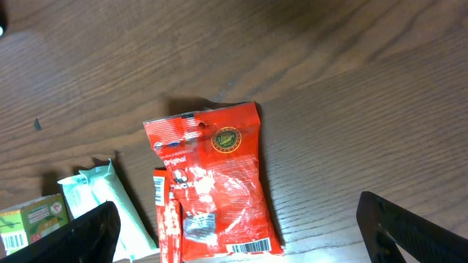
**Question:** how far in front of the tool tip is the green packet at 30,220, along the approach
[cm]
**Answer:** About 13.1 cm, forward only.

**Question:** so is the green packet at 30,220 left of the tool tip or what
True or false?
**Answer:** True

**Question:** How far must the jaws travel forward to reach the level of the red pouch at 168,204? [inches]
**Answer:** About 5.4 in, forward only.

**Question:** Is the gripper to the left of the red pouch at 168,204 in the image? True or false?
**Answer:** False

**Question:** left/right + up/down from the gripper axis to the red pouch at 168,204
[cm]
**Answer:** It's 7.3 cm to the left and 11.8 cm down in the gripper's frame.

